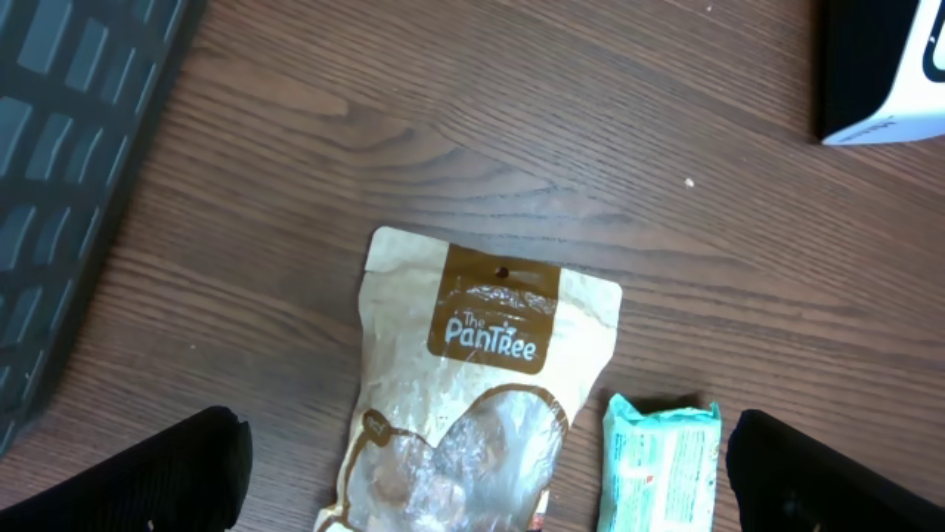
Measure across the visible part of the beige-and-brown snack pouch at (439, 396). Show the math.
True size ~ 12.7 cm
Endpoints: (361, 381), (571, 422)
Size in pixels = sqrt((571 - 361)**2 + (422 - 381)**2) = 214 px
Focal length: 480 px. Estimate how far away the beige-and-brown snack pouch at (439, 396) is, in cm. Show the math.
Distance from the camera = focal length * true size / size in pixels = 480 * 12.7 / 214 = 28.5 cm
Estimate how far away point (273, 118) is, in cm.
27.6
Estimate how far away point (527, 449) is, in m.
0.284
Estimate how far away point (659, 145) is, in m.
0.307
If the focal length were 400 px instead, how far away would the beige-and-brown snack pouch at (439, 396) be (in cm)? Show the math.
Distance from the camera = focal length * true size / size in pixels = 400 * 12.7 / 214 = 23.7 cm
